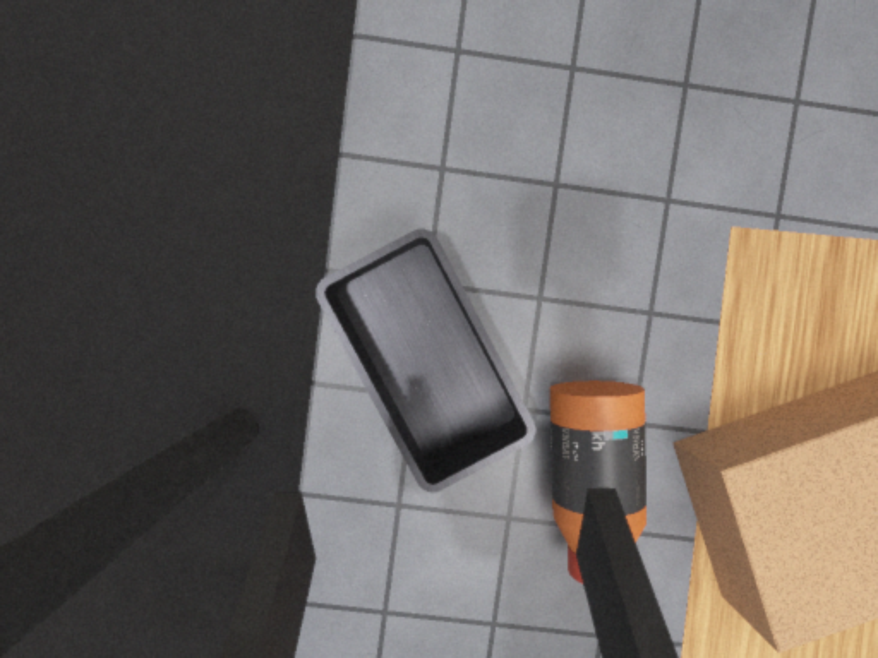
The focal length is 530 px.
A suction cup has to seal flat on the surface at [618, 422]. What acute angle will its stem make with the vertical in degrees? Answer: 7 degrees.
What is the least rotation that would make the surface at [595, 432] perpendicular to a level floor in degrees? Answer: 71 degrees.
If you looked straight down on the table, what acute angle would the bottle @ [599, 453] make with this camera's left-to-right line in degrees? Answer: 88 degrees.
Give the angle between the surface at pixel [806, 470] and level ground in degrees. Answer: 0 degrees.
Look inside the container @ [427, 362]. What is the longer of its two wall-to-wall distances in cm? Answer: 10 cm.
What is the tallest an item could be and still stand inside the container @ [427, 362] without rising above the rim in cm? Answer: 3 cm.
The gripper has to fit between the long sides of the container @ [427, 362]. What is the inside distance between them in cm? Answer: 5 cm.
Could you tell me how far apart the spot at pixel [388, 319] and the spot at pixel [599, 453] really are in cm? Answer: 12 cm.
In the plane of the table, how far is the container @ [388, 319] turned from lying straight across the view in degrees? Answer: 62 degrees.
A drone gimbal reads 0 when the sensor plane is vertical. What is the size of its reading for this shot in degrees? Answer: 86 degrees.
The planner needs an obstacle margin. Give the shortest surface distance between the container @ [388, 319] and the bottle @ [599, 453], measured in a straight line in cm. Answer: 1 cm.
